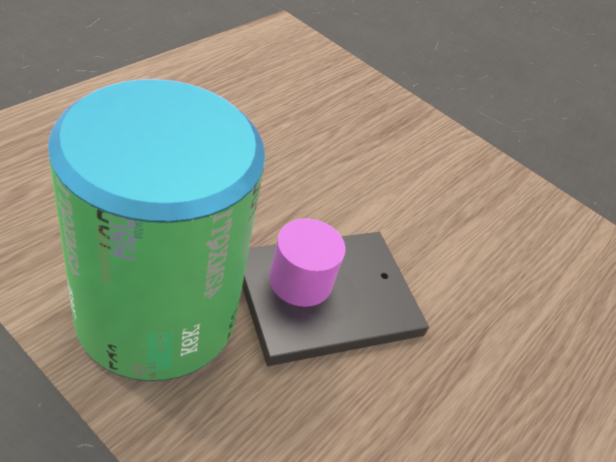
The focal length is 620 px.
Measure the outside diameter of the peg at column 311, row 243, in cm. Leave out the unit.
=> 3.3
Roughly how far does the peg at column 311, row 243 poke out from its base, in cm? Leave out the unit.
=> 2.8
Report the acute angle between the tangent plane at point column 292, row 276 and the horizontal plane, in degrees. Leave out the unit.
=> 90
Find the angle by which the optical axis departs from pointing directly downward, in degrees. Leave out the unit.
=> 44
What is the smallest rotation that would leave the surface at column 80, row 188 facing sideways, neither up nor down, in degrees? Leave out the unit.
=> 45
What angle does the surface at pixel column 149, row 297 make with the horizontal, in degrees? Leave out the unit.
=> 90
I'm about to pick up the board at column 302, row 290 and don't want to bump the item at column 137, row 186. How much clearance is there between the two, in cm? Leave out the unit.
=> 0.7
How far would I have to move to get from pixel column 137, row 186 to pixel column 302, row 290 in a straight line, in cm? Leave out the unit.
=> 11.8
